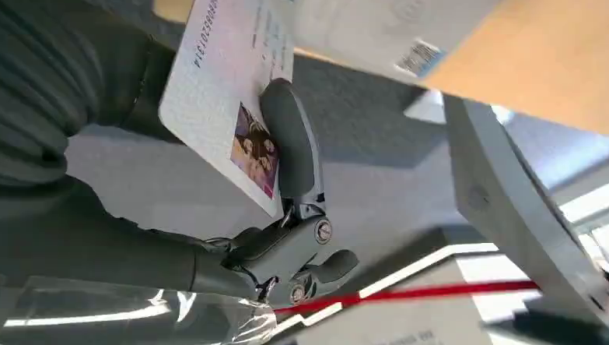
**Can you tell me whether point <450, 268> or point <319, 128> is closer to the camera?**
Point <319, 128>.

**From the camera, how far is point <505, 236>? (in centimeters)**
About 106 cm.

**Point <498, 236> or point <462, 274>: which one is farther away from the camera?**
Point <462, 274>.

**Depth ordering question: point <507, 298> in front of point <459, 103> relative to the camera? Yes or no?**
No.

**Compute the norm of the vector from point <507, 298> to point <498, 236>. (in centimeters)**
About 185 cm.

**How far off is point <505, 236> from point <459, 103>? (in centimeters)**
About 50 cm.

